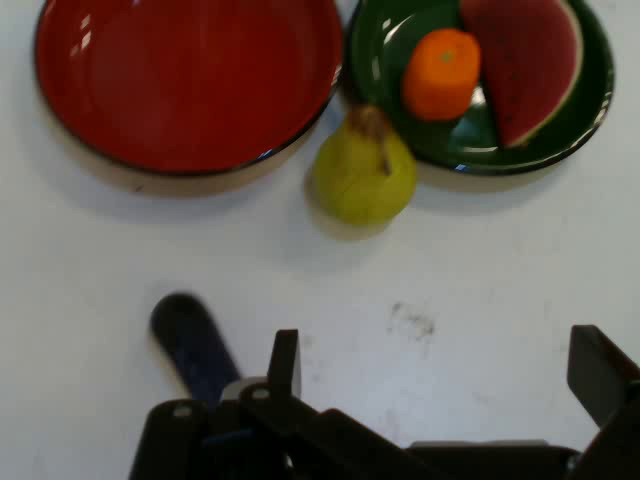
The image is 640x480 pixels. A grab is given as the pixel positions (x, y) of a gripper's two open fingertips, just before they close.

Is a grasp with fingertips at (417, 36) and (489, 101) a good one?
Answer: Yes

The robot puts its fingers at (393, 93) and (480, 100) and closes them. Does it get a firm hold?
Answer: Yes

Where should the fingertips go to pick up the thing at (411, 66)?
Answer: [[390, 78], [482, 83]]

